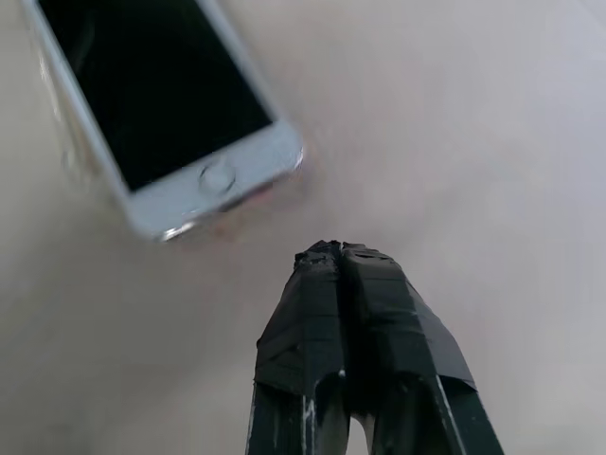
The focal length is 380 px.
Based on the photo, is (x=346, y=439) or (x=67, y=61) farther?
(x=67, y=61)

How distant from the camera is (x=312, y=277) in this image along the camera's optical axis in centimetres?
7.2

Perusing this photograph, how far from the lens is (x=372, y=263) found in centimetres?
7.7

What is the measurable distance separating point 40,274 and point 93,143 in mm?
44

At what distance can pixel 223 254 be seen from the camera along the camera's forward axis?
4.67 inches

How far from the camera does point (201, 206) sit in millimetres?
119

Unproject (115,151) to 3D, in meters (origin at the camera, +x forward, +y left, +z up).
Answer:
(0.119, 0.059, 0.024)

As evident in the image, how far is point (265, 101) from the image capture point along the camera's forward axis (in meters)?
0.13

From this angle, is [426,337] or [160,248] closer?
[426,337]

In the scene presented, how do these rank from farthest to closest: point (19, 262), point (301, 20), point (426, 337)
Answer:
point (301, 20) → point (19, 262) → point (426, 337)

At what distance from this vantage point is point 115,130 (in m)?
0.12

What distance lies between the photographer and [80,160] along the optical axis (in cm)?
12.0

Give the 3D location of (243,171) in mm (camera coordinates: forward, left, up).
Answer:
(123, 18, 18)

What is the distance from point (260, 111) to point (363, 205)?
0.05 metres

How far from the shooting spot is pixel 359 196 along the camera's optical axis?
0.448 ft

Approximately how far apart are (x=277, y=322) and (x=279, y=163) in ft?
0.24

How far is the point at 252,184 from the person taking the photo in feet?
0.40

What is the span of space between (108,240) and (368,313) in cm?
8.9

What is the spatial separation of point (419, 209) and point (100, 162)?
0.11 metres

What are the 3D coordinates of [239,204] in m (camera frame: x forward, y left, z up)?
(0.123, 0.020, 0.007)

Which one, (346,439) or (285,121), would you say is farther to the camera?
(285,121)

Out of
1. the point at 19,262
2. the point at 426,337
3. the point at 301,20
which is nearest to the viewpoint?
the point at 426,337

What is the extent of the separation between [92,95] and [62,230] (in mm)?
45
